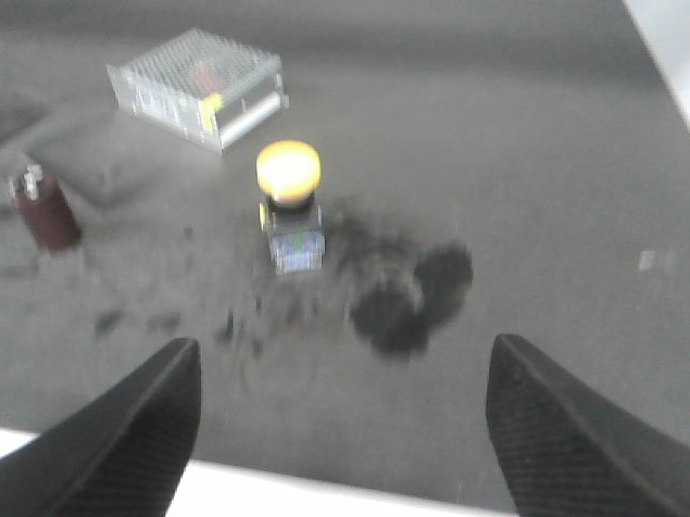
The depth of pixel column 358, row 469 is 27.1 centimeters.
Checking pixel column 556, row 82 against pixel column 666, row 491, the farther from the camera turns out to be pixel column 556, row 82.
The depth of pixel column 263, row 142 is 46.9 centimeters.
Pixel column 296, row 93 sits 52.7 centimeters from the camera.
